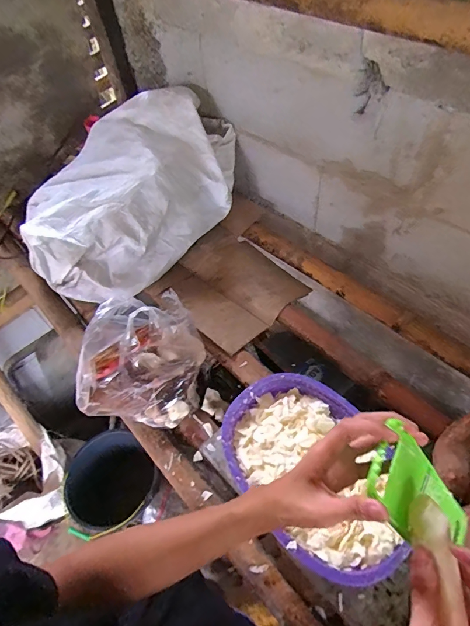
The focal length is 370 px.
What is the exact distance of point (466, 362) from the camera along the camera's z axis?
2.427 ft

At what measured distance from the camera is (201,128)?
92.8 centimetres

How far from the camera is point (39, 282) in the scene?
95.8cm

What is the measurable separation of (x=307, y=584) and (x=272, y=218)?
837 mm

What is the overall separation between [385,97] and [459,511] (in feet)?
2.159

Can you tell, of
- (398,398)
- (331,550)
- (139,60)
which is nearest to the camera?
(331,550)

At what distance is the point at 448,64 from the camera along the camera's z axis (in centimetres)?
55.2

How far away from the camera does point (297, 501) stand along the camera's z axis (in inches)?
14.10

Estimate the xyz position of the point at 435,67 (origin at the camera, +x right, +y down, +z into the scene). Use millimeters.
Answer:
(309, -378, 570)

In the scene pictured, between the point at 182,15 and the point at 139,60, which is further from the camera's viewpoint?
the point at 139,60

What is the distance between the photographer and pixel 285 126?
91.7 centimetres

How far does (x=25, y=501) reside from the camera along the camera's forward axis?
4.067 ft

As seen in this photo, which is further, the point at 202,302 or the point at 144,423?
the point at 202,302

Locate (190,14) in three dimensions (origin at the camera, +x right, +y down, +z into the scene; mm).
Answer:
(-104, -697, 870)

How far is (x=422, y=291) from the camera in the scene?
880 mm

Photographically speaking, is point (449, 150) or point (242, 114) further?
point (242, 114)

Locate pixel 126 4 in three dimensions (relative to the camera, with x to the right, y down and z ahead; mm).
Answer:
(-294, -841, 1015)

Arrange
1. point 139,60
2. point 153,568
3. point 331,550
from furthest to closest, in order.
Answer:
point 139,60 → point 331,550 → point 153,568

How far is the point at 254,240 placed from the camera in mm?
1003

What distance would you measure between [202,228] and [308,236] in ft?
1.003

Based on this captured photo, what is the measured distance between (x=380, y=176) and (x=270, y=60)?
0.347 metres

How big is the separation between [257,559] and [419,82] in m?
0.787

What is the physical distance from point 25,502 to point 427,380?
1314 mm
